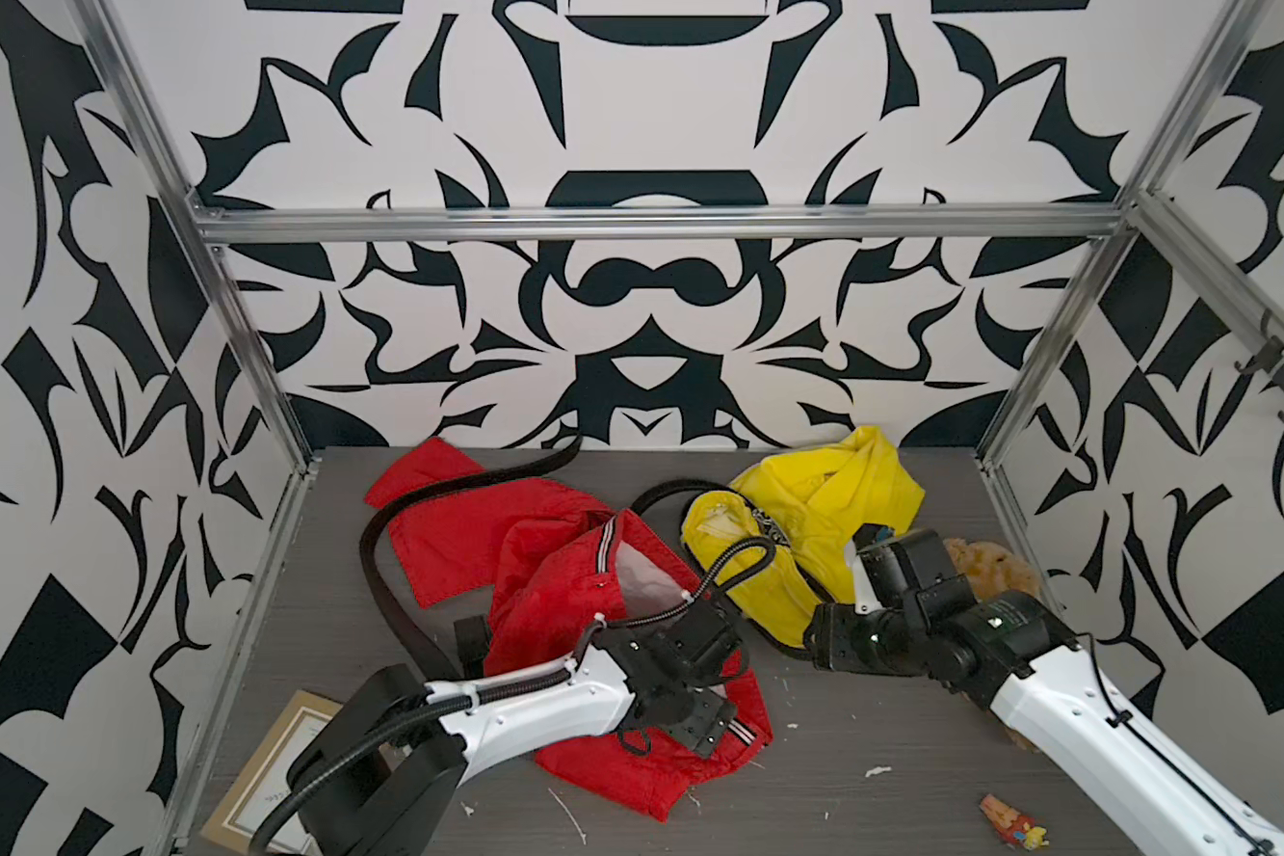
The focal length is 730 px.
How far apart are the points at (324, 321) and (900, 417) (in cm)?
92.6
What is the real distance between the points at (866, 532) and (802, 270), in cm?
46.8
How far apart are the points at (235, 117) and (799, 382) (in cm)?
84.0
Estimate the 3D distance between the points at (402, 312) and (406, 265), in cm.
7.6
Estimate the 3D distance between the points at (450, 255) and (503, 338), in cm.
14.8
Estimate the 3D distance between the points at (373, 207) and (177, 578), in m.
0.540
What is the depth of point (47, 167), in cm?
71.8
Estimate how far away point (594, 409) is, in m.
1.200
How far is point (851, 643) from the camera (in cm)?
70.5
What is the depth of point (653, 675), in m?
0.625
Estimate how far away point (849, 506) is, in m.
1.063
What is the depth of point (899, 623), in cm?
62.9
